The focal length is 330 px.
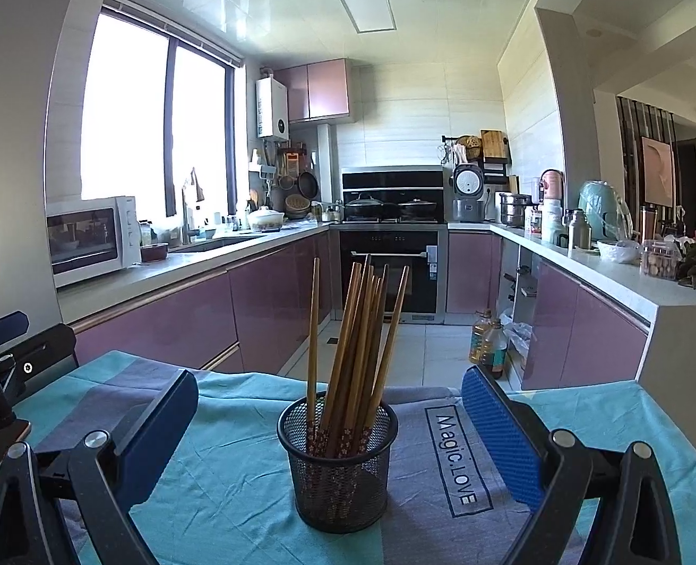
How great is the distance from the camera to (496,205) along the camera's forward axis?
230.1cm

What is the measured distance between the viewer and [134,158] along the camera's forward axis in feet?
4.46

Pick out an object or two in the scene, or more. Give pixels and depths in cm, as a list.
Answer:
- tablecloth (231,509): 22.4 cm

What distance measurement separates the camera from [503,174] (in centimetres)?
251.5

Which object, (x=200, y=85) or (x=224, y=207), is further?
(x=224, y=207)

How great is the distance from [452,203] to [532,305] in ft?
4.47

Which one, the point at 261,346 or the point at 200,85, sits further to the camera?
the point at 200,85

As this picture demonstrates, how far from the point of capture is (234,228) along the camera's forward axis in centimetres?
222.4

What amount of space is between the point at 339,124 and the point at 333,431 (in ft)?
9.87

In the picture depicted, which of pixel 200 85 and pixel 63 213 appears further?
pixel 200 85

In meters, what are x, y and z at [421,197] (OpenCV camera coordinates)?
(0.616, -0.700, 2.598)

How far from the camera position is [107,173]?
1.18m

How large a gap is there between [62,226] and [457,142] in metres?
2.80

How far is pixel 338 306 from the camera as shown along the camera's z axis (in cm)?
260.2

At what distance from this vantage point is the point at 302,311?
2037mm

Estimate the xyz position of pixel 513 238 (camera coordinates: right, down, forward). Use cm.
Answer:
(89.2, -23.4, 158.4)

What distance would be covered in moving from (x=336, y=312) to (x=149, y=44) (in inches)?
93.16

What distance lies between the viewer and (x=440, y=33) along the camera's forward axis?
1844 millimetres
